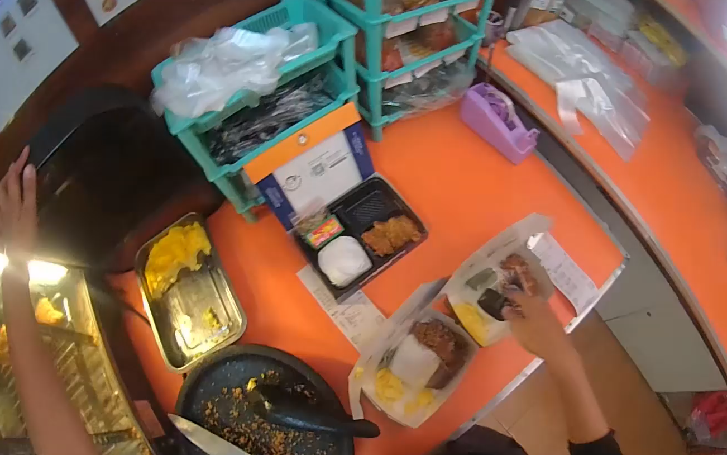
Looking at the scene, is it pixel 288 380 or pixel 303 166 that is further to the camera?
pixel 303 166

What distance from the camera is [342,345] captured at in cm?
59.0

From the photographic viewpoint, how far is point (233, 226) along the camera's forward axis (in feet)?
2.410

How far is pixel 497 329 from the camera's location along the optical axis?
593mm

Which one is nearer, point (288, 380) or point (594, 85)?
point (288, 380)

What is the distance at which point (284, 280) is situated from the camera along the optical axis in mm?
672

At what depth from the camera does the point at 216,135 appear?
53.4 centimetres

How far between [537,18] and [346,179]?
745 millimetres

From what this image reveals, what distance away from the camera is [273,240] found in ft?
2.351

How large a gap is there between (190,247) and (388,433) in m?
0.556

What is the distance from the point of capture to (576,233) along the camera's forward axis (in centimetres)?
84.2

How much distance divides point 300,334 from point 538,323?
0.411 m

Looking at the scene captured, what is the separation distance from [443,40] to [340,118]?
12.38 inches

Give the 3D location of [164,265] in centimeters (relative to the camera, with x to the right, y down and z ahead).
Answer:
(-44.4, 7.4, 66.6)

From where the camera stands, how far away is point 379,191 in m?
0.717

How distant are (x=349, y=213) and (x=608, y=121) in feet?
2.193

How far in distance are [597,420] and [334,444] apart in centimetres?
41.9

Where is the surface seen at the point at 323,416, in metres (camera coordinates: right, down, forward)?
(-0.077, 0.314, 0.517)

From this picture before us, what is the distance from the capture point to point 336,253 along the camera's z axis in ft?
2.095

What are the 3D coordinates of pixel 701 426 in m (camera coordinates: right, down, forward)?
(1.526, 0.901, 0.774)
